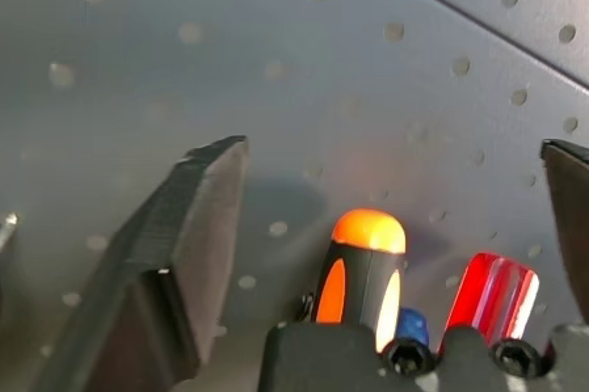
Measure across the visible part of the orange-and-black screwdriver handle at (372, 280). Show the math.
Real size: about 2.6 cm
Edges: (323, 266), (400, 288)
Size in pixels = sqrt((400 - 323)^2 + (288 - 266)^2) = 80 px
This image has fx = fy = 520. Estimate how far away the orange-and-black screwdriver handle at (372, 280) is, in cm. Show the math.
Depth = focal length * real size / size in pixels = 520 * 2.6 / 80 = 16.9 cm
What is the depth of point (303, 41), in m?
0.143
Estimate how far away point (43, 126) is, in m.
0.137
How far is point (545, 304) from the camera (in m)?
0.219
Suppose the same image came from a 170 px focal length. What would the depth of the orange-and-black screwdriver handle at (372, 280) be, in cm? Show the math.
Depth = focal length * real size / size in pixels = 170 * 2.6 / 80 = 5.5 cm
